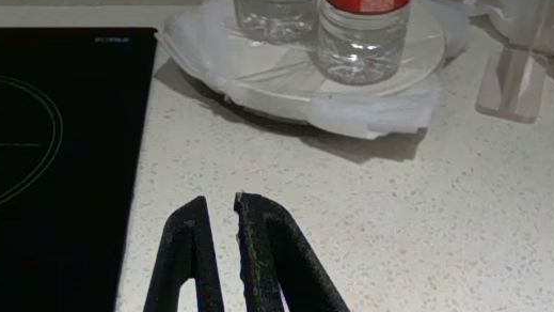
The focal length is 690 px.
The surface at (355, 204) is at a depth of 48.1cm.
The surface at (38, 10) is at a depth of 65.6cm.
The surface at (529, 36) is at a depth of 57.7cm.
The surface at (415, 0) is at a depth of 63.3cm.
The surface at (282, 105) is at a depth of 51.7cm.
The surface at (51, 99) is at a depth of 54.6cm.
